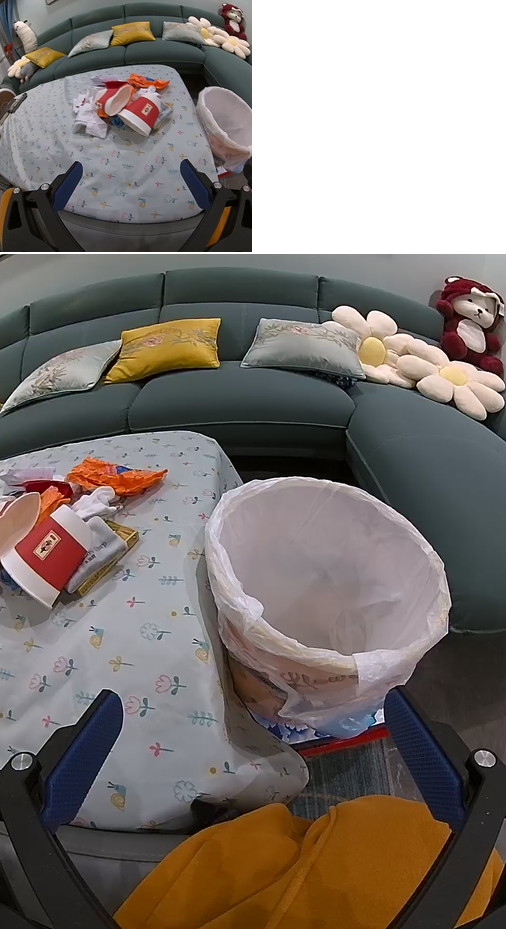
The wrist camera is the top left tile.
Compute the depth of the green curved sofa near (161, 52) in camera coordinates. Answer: It's 790 millimeters away.
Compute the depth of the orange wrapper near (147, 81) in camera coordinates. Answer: It's 382 millimeters away.
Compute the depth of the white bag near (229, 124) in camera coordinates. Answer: It's 359 millimeters away.
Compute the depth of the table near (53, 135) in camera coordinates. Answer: It's 325 millimeters away.
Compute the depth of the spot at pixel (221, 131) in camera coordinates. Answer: It's 214 millimeters away.
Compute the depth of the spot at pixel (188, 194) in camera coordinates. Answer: It's 183 millimeters away.
